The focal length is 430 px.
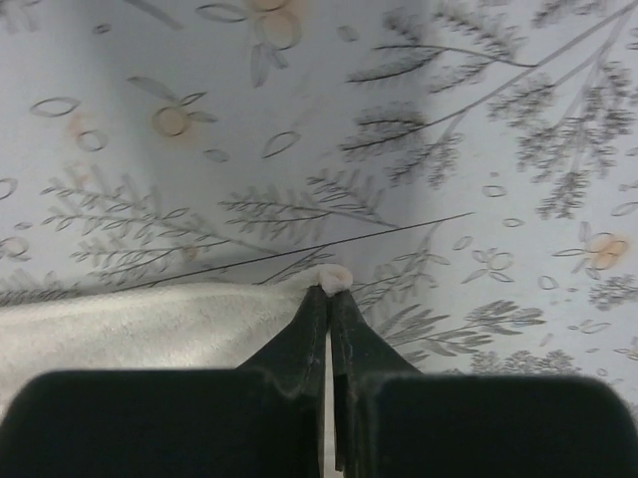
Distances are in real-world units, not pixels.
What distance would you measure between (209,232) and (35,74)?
0.196 feet

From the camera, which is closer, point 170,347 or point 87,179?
point 87,179

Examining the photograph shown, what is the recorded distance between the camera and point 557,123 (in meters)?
0.126

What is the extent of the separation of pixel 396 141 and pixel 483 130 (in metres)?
0.026

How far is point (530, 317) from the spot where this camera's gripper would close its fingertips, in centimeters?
8.3

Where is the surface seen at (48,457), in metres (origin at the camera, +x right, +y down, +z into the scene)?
(-0.019, 0.015, 0.030)

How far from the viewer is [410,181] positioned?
132 mm

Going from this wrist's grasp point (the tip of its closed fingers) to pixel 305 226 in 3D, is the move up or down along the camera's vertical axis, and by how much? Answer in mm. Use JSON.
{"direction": "up", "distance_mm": 23}

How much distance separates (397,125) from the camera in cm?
12.3

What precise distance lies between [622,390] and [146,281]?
8.61 inches

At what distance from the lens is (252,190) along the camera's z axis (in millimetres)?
130

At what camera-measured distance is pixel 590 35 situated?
113 millimetres

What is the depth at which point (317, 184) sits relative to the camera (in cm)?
13.1

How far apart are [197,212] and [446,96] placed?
3.14 inches

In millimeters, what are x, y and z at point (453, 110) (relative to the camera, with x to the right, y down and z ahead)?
(38, -37, 121)

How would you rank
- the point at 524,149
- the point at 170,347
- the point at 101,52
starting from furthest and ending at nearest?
the point at 170,347 → the point at 524,149 → the point at 101,52

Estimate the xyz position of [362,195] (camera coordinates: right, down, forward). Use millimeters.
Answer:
(13, -13, 134)

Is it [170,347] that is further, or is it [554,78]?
[170,347]

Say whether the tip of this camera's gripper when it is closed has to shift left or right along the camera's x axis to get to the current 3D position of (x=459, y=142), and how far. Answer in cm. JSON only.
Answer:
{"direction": "right", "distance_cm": 3.7}

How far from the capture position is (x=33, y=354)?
148 millimetres

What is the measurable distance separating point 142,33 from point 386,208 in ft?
0.268

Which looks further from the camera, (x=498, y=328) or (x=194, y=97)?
(x=498, y=328)

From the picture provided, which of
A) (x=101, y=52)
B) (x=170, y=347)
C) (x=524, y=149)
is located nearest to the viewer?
(x=101, y=52)

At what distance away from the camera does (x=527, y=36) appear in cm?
11.2

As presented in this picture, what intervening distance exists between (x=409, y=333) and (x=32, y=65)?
0.145 m

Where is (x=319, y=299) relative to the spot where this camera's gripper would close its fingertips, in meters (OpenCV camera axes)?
(-0.004, -0.001, -0.022)

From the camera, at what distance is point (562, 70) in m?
0.118
